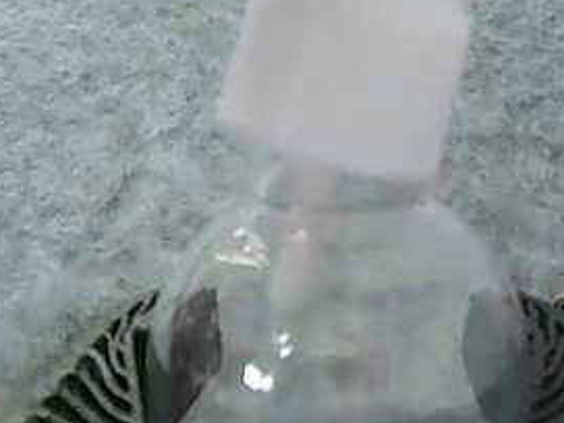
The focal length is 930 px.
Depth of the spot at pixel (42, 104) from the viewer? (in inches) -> About 12.0 in.
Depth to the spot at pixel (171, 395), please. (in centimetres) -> About 11.1 cm.
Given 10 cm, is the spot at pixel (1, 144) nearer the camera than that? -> No.
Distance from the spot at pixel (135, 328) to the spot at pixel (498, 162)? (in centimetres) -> About 19.5 cm.
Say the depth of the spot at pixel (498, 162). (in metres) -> About 0.289 m.
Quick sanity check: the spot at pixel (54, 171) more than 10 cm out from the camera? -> Yes.
